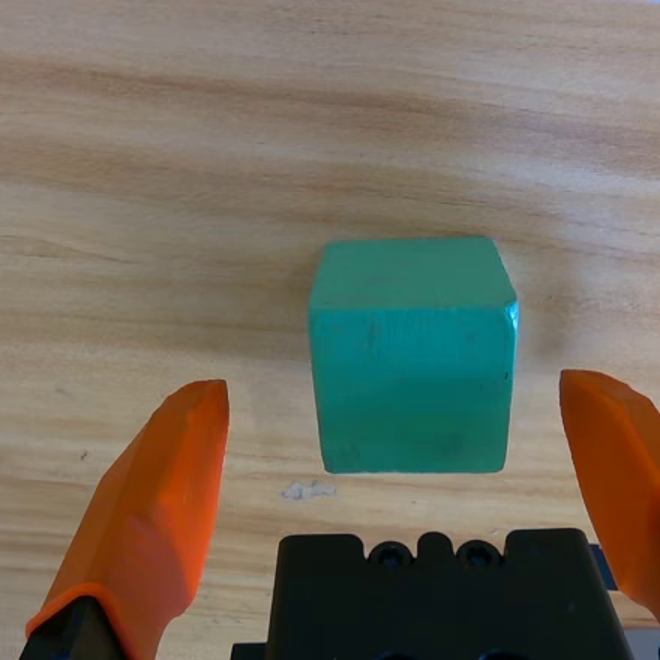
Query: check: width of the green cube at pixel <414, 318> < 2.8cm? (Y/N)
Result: N
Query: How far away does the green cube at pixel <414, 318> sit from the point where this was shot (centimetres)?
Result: 11.2cm
